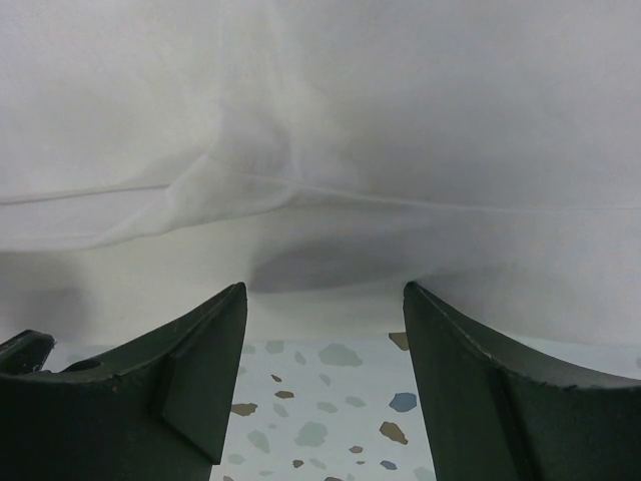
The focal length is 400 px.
How far off is the white cloth at (448, 144) from the hand's fingertips?
Options: 0.069 m | 0.016 m | 0.033 m

0.069 m

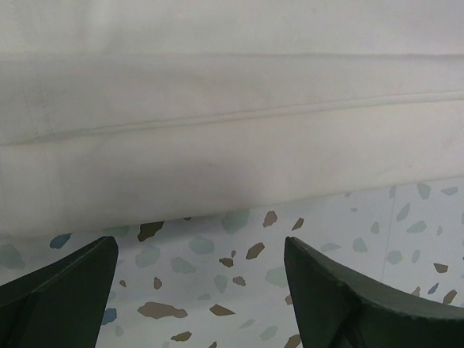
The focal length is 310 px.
How far off is the white cloth at (129, 111) from the hand's fingertips?
Options: 0.118 m | 0.044 m | 0.072 m | 0.027 m

0.072 m

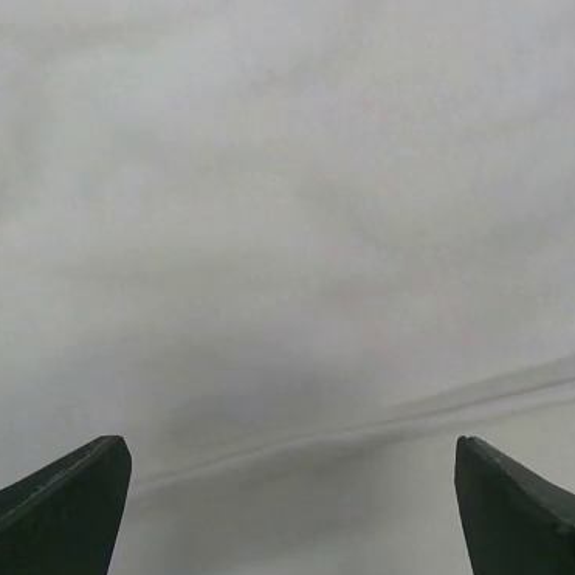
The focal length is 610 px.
How far off is the white cloth at (231, 220) from the hand's fingertips?
Options: 0.022 m | 0.040 m | 0.073 m

0.073 m

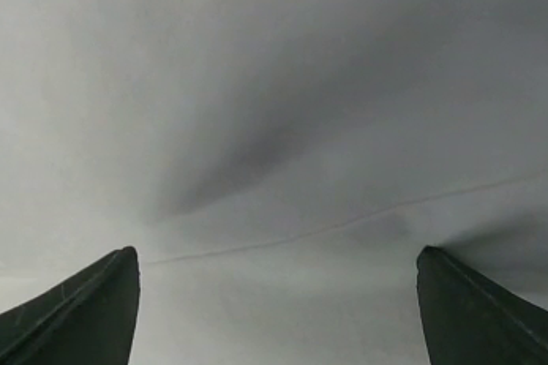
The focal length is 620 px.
How far off is the white cloth at (277, 46) from the hand's fingertips?
Options: 0.052 m | 0.075 m | 0.107 m | 0.036 m

0.052 m

